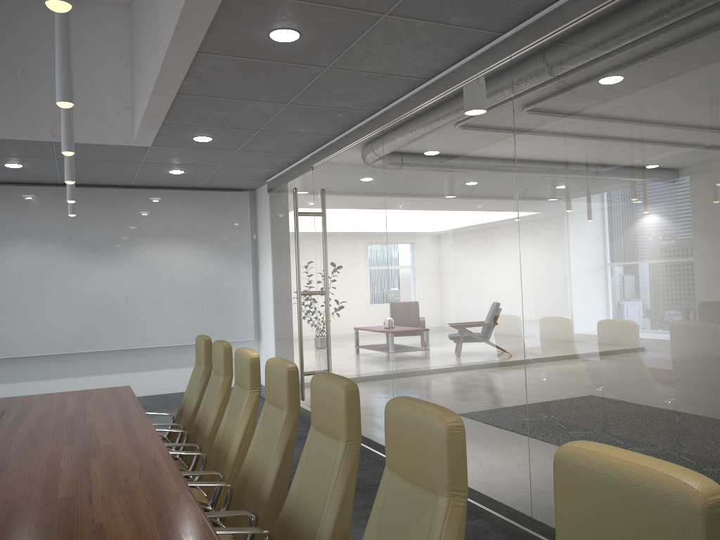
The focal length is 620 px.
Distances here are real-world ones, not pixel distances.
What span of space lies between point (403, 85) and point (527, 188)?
1707mm

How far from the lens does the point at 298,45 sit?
437 centimetres

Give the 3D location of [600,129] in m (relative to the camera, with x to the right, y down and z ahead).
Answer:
(1.39, -0.81, 3.60)

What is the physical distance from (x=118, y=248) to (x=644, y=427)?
8216 millimetres

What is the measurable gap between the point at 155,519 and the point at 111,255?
772 cm

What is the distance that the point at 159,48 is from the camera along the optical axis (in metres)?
4.69

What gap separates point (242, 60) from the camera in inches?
181

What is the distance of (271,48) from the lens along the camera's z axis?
4.41 metres

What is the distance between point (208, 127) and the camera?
21.1ft

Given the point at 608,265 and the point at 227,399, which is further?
the point at 227,399

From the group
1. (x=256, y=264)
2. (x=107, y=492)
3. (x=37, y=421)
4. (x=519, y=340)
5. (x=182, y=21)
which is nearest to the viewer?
(x=107, y=492)

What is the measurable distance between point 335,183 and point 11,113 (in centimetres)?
346

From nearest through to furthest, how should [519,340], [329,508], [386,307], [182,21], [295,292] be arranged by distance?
[329,508] < [182,21] < [519,340] < [386,307] < [295,292]

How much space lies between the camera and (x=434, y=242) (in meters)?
5.30

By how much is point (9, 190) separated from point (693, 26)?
8.96m

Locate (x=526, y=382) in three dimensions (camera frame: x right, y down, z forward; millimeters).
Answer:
(1138, 764, 4249)

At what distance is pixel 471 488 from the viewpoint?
4.89 meters

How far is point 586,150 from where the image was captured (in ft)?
12.2

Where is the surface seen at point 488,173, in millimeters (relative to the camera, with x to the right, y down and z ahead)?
(944, -711, 4588)

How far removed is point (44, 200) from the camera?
919 centimetres

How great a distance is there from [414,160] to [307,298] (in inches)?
127

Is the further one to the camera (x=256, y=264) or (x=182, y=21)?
(x=256, y=264)

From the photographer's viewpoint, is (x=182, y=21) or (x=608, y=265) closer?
(x=608, y=265)
